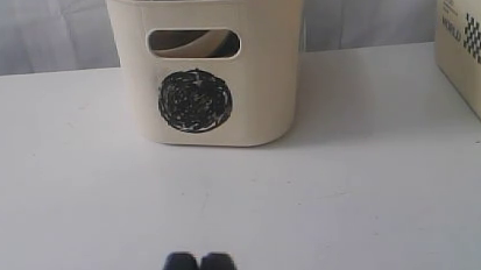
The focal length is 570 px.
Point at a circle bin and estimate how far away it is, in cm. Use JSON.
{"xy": [233, 100], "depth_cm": 49.3}
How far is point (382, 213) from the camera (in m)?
0.43
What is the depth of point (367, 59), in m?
0.67
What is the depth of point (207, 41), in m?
0.47
